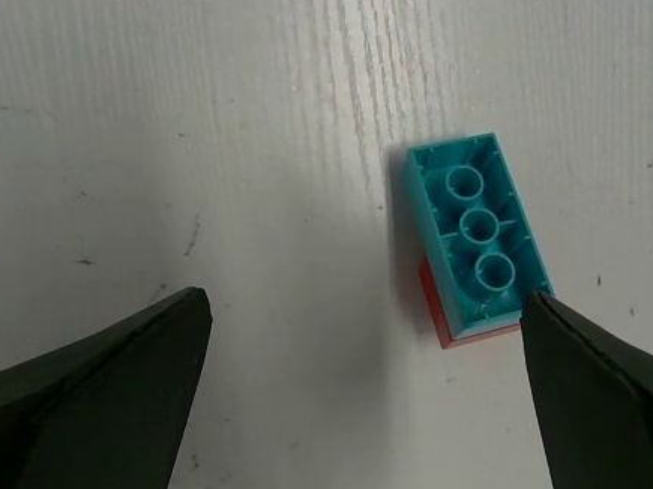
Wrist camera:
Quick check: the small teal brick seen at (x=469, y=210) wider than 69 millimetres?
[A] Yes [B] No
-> B
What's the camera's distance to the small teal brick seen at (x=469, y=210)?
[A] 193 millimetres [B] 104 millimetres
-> A
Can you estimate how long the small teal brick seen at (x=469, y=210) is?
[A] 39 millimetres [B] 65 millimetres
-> B
